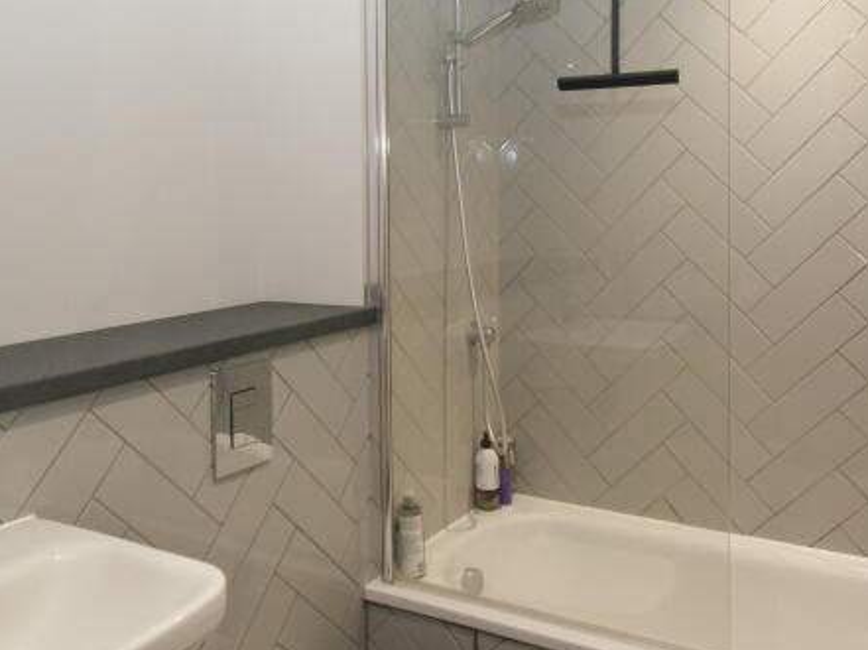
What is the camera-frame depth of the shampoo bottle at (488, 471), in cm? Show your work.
Edge pixels: (488, 432), (486, 510)
Actual size parallel to the image plane ≈ 21.7 cm
Size in the image = √((488 − 486)² + (510 − 432)²) = 78 px
Focal length ≈ 840 px
Distance = focal length × actual size ÷ size in the image = 840 × 21.7 ÷ 78 = 233.7 cm
